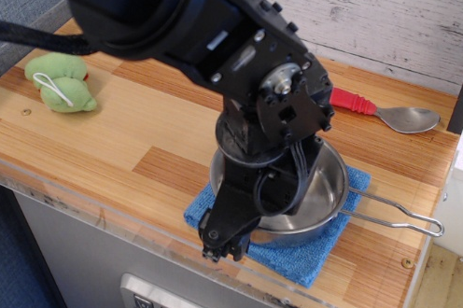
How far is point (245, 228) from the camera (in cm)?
33.0
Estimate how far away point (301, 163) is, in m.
0.28
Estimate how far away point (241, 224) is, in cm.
31.2
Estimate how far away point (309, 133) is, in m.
0.28
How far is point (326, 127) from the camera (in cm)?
28.1
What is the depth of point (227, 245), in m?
0.33
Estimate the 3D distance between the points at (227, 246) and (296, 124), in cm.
10.5
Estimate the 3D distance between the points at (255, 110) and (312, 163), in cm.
4.8
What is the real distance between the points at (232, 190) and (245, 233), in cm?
2.6
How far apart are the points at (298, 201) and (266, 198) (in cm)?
2.1
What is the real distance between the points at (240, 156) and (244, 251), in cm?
8.2
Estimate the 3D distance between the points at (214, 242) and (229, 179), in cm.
3.6
